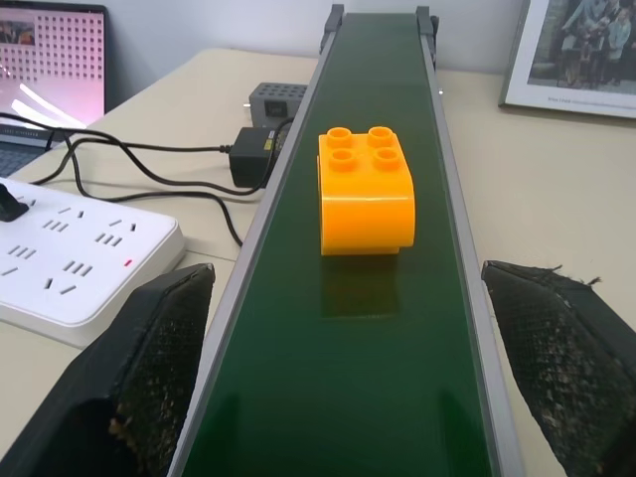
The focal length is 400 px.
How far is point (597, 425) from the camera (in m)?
0.062
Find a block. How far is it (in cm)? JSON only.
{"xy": [365, 192], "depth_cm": 13.6}
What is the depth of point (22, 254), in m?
0.246
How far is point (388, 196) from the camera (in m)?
0.135
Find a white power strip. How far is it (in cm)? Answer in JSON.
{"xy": [71, 249], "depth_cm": 24.6}
